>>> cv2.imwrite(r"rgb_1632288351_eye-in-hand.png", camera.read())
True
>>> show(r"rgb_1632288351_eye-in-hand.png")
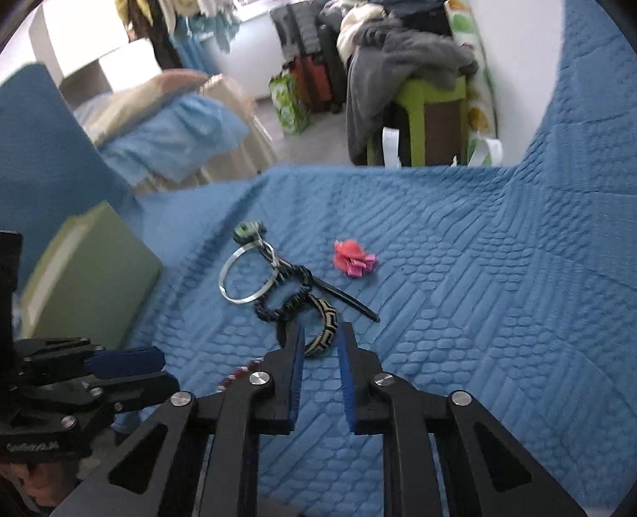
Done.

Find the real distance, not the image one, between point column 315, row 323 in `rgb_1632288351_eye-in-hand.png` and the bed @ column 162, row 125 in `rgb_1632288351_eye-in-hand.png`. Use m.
Straight line: 0.642 metres.
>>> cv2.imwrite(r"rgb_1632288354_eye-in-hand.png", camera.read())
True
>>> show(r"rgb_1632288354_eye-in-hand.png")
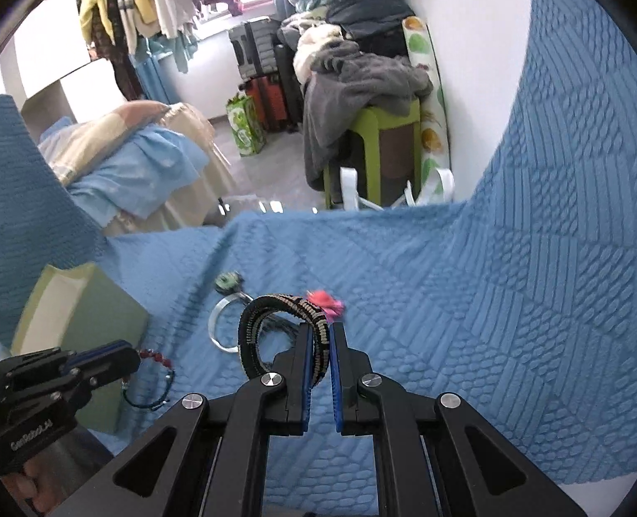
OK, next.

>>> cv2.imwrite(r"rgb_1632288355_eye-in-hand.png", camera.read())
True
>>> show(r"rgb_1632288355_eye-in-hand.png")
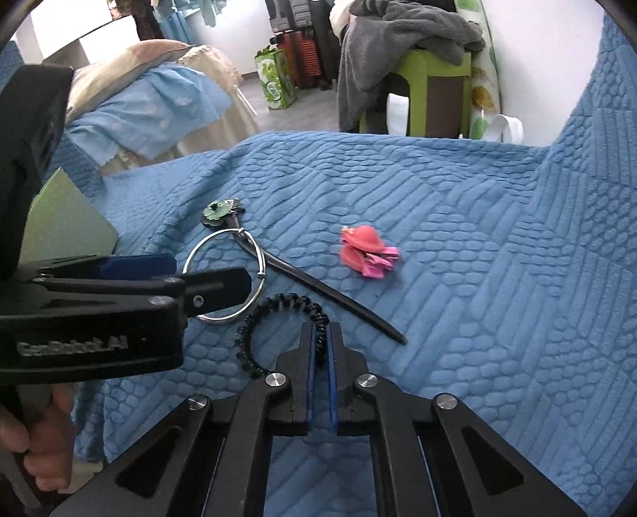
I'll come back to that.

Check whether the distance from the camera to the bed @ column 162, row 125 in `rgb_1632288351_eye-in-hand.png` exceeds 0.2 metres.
yes
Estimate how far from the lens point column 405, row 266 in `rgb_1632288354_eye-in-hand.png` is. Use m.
About 0.280 metres.
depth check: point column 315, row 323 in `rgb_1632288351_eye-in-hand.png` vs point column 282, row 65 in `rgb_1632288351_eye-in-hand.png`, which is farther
Point column 282, row 65 in `rgb_1632288351_eye-in-hand.png`.
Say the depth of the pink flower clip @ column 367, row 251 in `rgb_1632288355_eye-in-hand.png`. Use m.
It's about 0.141 metres away.
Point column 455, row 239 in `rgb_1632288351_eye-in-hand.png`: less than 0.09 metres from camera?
no
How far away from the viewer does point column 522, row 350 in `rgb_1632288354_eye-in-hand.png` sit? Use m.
About 0.168 metres from the camera.
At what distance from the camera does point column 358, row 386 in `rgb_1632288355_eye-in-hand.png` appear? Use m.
Roughly 0.074 metres.
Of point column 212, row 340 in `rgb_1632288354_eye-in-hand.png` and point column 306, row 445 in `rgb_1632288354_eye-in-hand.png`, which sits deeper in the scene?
It would be point column 212, row 340 in `rgb_1632288354_eye-in-hand.png`.
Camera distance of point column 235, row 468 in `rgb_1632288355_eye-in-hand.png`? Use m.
I'd estimate 0.042 metres.
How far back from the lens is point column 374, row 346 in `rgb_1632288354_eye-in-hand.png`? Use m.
Maybe 0.227 metres.
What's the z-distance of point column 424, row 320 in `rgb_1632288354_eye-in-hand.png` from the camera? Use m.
Roughly 0.238 metres.
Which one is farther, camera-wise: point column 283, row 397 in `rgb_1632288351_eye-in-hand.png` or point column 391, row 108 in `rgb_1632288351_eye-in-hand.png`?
Point column 391, row 108 in `rgb_1632288351_eye-in-hand.png`.
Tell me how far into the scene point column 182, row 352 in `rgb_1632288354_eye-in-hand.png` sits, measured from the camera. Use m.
Close to 0.237 metres.
